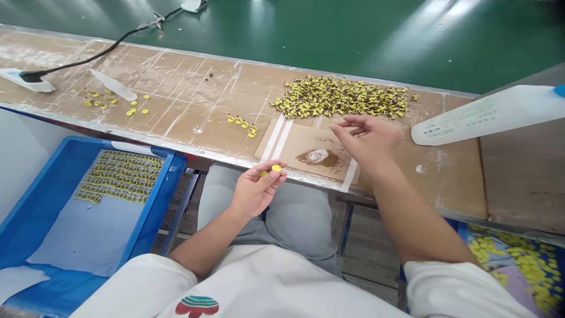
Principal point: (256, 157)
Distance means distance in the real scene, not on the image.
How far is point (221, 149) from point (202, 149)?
5.0 cm

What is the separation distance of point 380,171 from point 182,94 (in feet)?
1.76

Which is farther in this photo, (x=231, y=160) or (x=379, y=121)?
(x=231, y=160)

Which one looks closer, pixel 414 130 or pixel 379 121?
pixel 379 121

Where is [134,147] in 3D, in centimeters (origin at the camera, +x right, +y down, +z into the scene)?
(-43.4, -4.9, 49.2)

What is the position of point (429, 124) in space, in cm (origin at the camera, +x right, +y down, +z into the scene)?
(37.9, -9.7, 30.0)

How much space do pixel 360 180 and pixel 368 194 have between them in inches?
1.60

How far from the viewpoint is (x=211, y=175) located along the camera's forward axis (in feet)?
1.38

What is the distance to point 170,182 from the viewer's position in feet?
1.77

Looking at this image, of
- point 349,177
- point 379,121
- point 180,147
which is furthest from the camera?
point 180,147

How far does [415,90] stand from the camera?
1.226 ft

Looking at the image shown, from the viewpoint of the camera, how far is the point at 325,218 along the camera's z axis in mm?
361

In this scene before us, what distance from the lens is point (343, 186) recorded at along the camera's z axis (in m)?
0.31

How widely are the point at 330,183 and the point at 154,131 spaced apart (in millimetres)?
478

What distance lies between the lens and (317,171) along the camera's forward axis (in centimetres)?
31.9

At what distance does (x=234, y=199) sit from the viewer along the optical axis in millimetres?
243

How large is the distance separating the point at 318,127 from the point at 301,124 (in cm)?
4.4

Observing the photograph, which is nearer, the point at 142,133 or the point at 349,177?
the point at 349,177

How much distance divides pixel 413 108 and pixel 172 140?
645 millimetres

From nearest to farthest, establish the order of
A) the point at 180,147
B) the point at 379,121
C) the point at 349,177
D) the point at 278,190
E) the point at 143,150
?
the point at 379,121 < the point at 349,177 < the point at 180,147 < the point at 278,190 < the point at 143,150

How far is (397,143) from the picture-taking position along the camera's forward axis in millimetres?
220

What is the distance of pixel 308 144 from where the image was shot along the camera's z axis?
337mm

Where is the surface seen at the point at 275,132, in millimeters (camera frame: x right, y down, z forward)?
(50, -85, 351)
